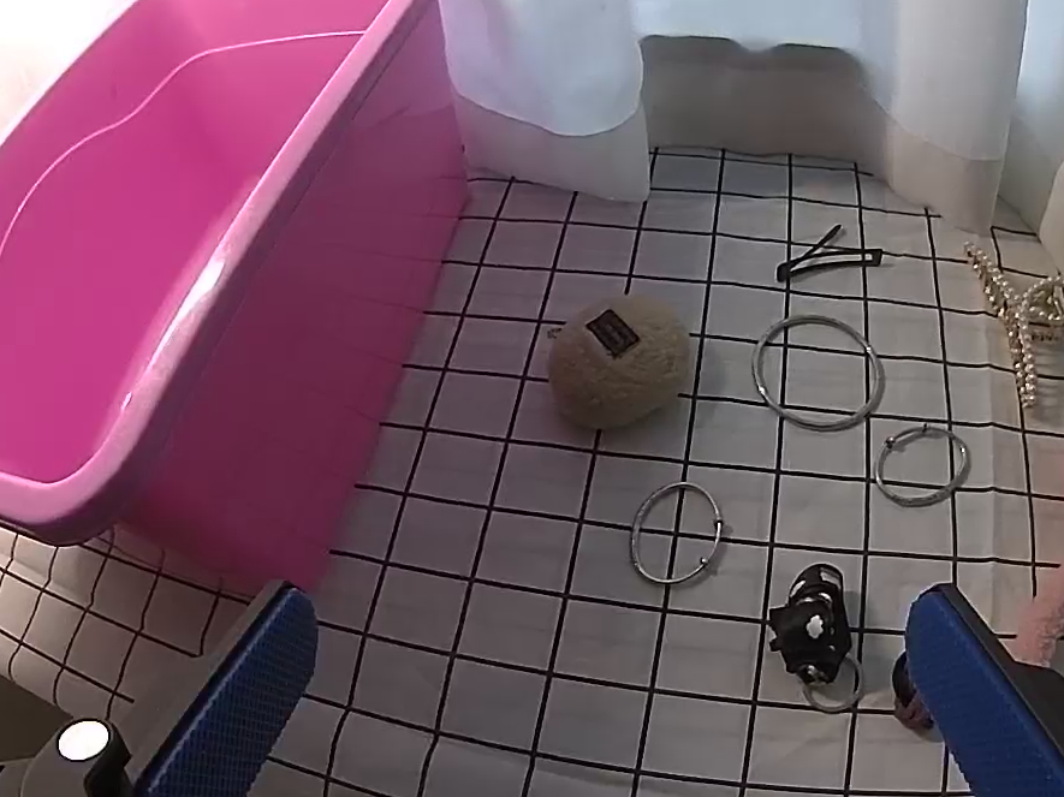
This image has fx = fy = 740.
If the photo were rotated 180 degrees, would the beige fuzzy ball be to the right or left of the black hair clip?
right
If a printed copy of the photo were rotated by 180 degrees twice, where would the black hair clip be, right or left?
right
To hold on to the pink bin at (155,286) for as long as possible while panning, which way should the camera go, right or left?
left
